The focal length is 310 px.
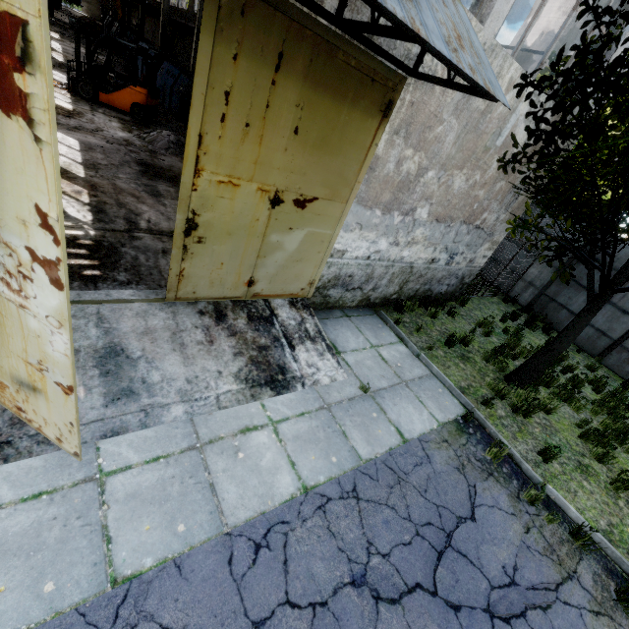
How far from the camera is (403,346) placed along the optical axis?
23.9 ft

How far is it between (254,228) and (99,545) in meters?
4.09

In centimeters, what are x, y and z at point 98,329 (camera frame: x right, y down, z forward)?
(-288, 20, 420)

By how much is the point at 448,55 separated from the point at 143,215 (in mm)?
6300

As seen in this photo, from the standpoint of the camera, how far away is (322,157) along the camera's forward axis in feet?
15.3

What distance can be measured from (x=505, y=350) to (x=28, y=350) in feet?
32.1

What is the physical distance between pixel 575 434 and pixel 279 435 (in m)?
6.94

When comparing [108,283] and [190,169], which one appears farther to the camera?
[108,283]

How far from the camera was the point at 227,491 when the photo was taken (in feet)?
11.5

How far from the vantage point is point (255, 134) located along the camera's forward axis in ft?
13.1

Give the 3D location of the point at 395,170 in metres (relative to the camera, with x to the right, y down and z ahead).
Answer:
(1.44, -2.56, 5.59)

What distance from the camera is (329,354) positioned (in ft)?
19.3

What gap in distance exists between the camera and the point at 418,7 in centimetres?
280

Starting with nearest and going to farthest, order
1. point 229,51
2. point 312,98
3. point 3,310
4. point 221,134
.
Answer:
1. point 3,310
2. point 229,51
3. point 221,134
4. point 312,98

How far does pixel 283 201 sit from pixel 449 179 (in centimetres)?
380

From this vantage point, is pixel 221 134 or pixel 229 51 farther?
pixel 221 134

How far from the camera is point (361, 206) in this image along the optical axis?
5.74m

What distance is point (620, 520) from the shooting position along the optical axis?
5426 millimetres

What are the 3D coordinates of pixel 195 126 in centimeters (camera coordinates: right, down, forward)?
(-137, -216, 360)

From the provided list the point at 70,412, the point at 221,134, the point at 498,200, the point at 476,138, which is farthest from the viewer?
the point at 498,200

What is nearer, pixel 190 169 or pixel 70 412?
pixel 70 412

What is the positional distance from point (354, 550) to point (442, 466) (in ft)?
6.96

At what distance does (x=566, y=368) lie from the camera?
9273mm
